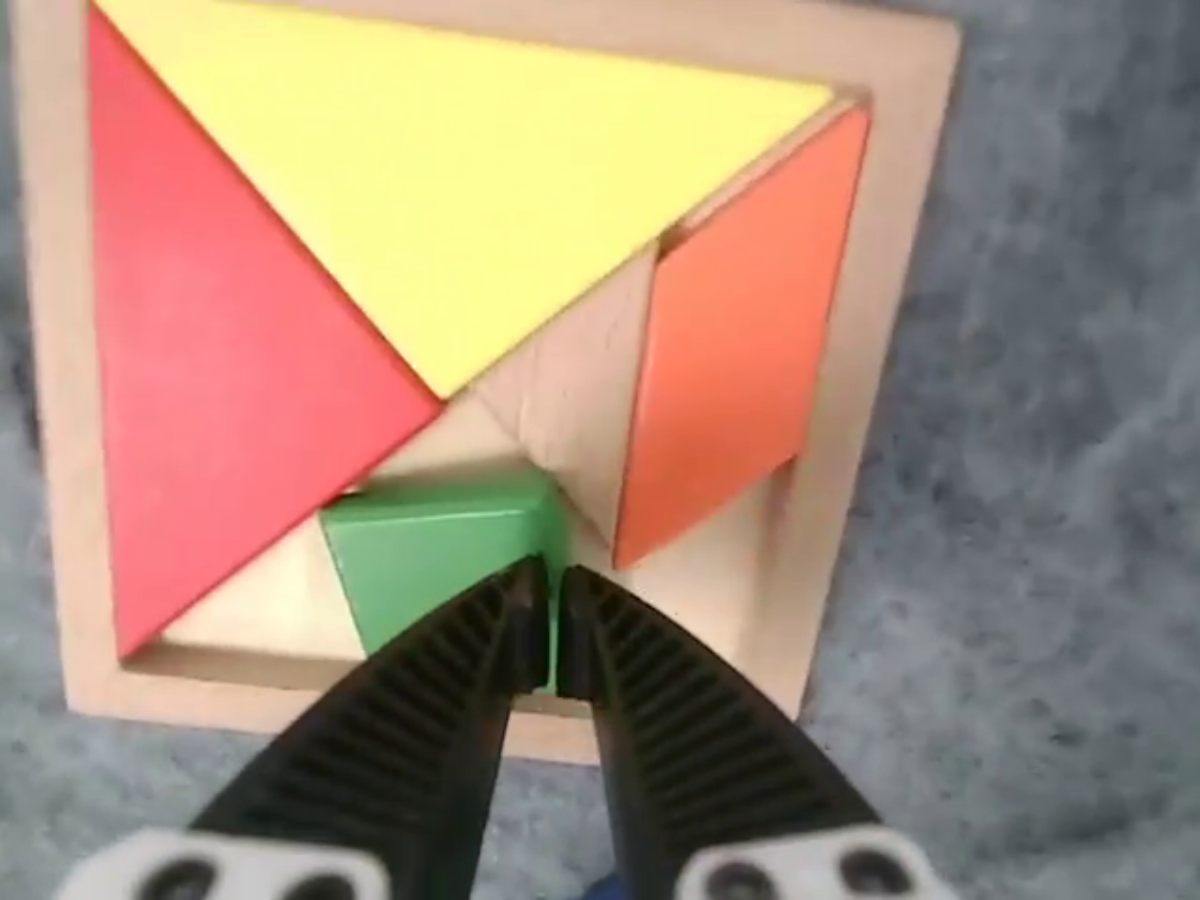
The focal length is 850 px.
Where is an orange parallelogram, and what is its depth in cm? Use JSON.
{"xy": [732, 357], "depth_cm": 12.4}
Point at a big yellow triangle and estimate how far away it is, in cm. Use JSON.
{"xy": [469, 188], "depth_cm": 11.7}
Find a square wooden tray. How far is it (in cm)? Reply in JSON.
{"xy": [897, 282], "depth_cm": 12.3}
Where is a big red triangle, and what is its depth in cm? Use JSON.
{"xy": [207, 357], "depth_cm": 12.4}
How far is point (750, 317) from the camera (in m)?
0.122
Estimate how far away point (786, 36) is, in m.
0.114
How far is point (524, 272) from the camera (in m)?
0.120
